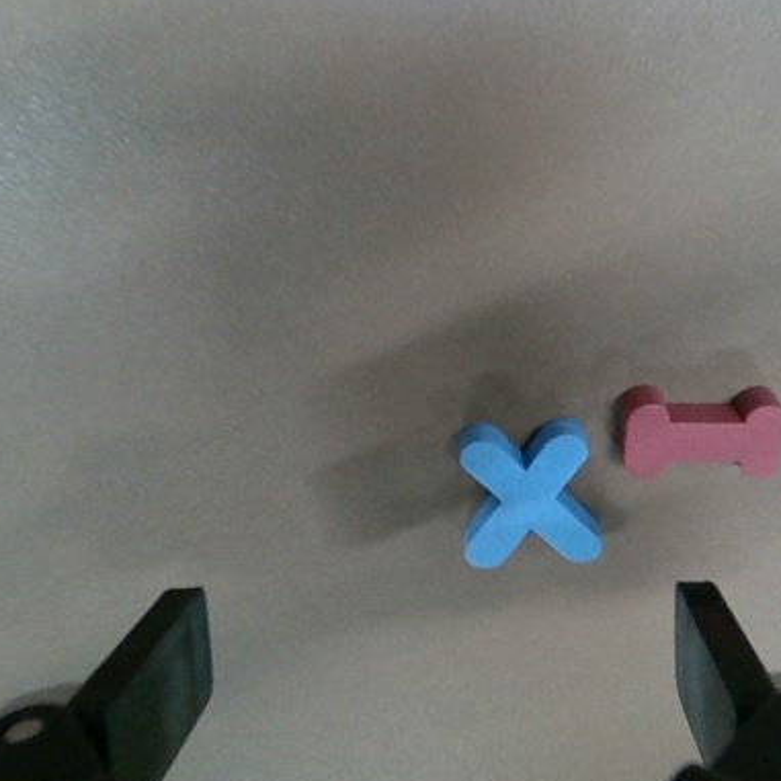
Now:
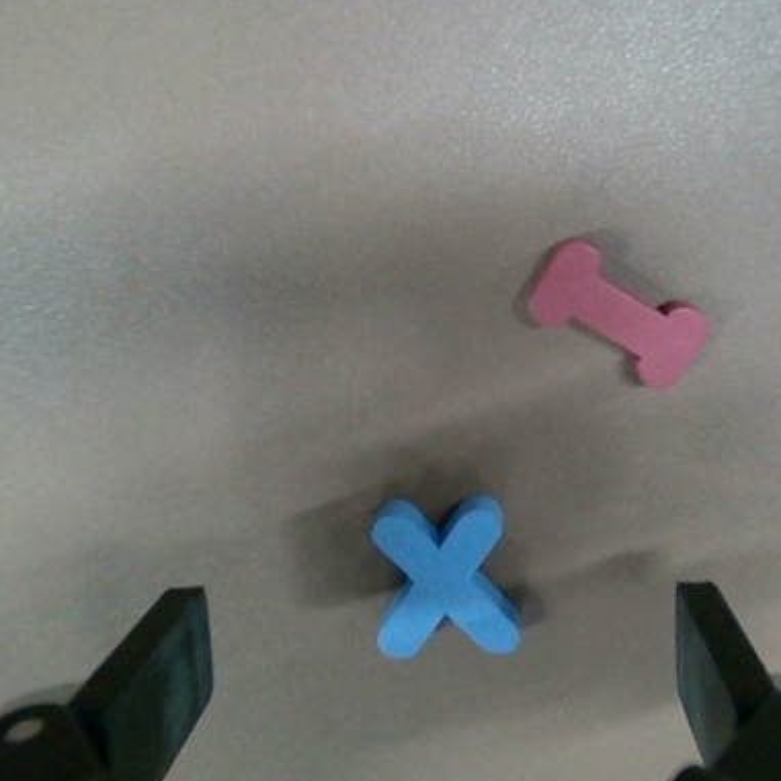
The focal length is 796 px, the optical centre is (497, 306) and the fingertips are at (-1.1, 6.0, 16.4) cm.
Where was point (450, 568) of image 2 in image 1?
[536, 487]
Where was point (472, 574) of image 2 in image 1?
[557, 493]
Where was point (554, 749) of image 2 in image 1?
[629, 637]
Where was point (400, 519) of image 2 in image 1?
[486, 444]
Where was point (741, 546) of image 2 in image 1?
out of view
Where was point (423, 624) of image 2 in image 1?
[509, 538]
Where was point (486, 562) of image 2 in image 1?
[571, 482]
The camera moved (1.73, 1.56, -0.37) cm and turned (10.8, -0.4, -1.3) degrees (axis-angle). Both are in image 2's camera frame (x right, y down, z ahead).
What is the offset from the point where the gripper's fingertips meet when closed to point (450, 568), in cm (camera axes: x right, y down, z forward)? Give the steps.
Same point in image 1: (536, 487)
Lens distortion: small
Corrected for the turn = (536, 487) rotated by (-10.8, 0.4, 1.3) degrees = (538, 655)
Parallax in x = 538 - 450 = 88 px
Pixels from centre = 538 - 497 = 41 px
Depth = (focal length · move right - pixels from centre · move ahead) / parallax = (796 · 1.73 - 41 · (-0.37)) / 88 = (1377.08 - (-15.17)) / 88 = 1392.25 / 88 = 15.8 cm
Right of the camera = (x - centre x) · depth / focal length = (450 - 497) · 15.8 / 796 = -0.9 cm
Down from the camera = (y - centre y) · depth / focal length = (568 - 306) · 15.8 / 796 = 5.2 cm
From the fingertips = (right, down, depth) - fingertips = (-0.9, 5.2, 15.8) - (-1.1, 6.0, 16.4) = (0.2, -0.8, -0.6) cm
Between the fingers? yes
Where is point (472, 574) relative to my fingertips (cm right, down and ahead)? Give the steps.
Same point in image 1: (557, 493)
Lens distortion: small
Corrected for the turn = (557, 493) rotated by (-10.8, 0.4, 1.3) degrees = (560, 662)
Parallax in x = 560 - 472 = 88 px
Pixels from centre = 560 - 497 = 63 px
Depth = (focal length · move right - pixels from centre · move ahead) / parallax = (796 · 1.73 - 63 · (-0.37)) / 88 = (1377.08 - (-23.31)) / 88 = 1400.39 / 88 = 15.9 cm
Right of the camera = (x - centre x) · depth / focal length = (472 - 497) · 15.9 / 796 = -0.5 cm
Down from the camera = (y - centre y) · depth / focal length = (574 - 306) · 15.9 / 796 = 5.4 cm
From the fingertips = (right, down, depth) - fingertips = (-0.5, 5.4, 15.9) - (-1.1, 6.0, 16.4) = (0.6, -0.6, -0.5) cm
Between the fingers? yes
